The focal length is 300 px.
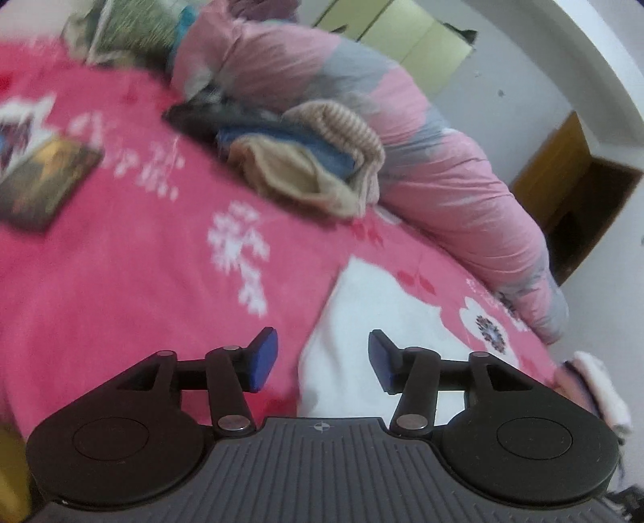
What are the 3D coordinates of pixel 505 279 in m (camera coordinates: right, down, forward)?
(0.585, 0.042, 0.850)

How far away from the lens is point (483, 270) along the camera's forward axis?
0.84 m

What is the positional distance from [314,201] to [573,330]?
2.01m

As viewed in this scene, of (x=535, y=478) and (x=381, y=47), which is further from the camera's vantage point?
(x=381, y=47)

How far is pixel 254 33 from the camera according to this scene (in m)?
0.47

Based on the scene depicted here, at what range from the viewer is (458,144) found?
0.67 metres

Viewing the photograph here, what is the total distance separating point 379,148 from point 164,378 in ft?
1.63

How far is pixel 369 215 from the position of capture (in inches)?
26.73

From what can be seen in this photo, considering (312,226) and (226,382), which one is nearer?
(226,382)

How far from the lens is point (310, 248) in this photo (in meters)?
0.40

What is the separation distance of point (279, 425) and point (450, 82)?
275.4 centimetres

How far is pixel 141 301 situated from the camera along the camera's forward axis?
6.36 inches

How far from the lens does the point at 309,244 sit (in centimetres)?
40.0

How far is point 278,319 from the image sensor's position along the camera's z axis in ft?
0.82

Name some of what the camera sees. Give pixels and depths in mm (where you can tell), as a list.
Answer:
- bedspread [121,282]: 167 mm
- book [44,181]

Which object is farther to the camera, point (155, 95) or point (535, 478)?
point (155, 95)

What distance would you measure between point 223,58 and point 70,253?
548 millimetres

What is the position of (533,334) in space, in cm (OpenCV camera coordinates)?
(83.2, 27.0, 97.1)
